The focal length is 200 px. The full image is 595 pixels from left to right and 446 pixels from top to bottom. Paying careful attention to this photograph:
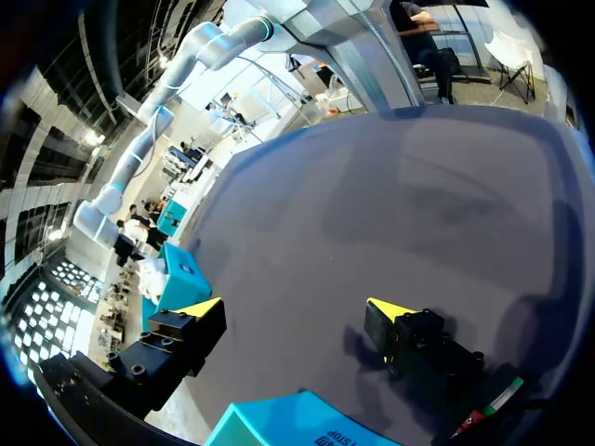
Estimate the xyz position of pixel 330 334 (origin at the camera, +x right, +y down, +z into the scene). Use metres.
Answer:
(0.052, 0.161, 0.260)

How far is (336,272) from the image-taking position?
1.024 ft

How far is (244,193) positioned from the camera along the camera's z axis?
70.4 cm

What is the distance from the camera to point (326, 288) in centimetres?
30.8

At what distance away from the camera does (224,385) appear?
31.9 centimetres

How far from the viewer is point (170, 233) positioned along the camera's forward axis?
4.705ft

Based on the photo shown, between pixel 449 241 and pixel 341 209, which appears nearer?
pixel 449 241

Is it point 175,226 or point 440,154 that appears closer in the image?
point 440,154

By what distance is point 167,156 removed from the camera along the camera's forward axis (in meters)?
4.141

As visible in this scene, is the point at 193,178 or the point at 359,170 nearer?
the point at 359,170

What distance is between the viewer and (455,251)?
0.200 metres

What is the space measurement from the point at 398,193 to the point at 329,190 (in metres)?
0.156

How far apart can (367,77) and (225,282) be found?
894 millimetres

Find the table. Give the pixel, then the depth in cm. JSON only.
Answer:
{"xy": [390, 187], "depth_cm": 32.0}

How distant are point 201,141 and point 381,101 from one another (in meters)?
5.617

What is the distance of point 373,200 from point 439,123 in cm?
25.2

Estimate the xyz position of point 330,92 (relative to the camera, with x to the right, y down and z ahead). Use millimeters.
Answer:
(446, -1741, 2074)

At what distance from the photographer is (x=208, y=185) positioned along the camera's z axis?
1.568 m
